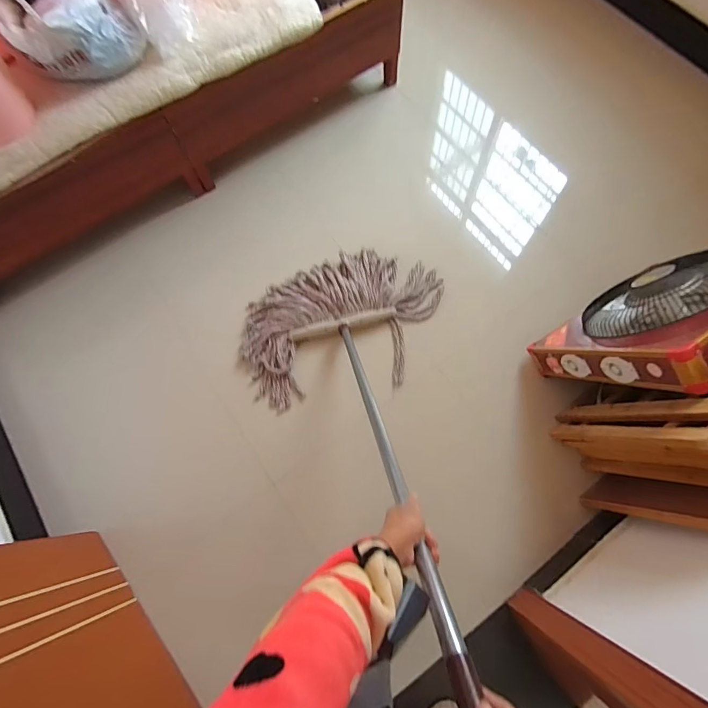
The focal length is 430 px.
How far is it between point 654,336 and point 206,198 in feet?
5.033

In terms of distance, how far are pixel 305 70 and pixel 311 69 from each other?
0.94 inches

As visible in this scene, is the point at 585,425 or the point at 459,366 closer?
the point at 585,425

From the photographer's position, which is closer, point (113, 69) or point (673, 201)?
point (113, 69)

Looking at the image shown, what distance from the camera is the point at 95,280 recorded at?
1532 millimetres

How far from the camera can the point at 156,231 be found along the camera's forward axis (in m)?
1.565

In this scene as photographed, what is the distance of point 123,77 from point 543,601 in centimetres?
182.0

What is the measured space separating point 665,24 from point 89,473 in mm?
3068

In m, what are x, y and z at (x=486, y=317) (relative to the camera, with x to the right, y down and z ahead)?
(0.450, -0.125, 1.445)

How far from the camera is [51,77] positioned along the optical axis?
4.165 feet

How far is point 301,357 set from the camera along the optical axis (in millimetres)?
1389

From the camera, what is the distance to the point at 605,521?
3.774 ft

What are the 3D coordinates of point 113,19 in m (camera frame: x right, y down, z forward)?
(-0.664, -0.928, 1.161)

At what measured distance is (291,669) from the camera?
30.6 centimetres

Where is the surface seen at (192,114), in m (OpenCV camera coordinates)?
(-0.525, -0.782, 1.377)

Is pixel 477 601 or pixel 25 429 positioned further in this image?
pixel 25 429

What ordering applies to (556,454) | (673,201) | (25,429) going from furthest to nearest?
(673,201)
(25,429)
(556,454)

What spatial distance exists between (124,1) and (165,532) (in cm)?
156.1

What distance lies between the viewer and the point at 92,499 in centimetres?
140.1

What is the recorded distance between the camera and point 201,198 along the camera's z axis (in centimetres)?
162.1

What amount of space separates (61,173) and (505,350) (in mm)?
1461

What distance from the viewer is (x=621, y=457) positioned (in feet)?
3.451

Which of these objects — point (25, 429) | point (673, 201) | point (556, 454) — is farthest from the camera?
point (673, 201)
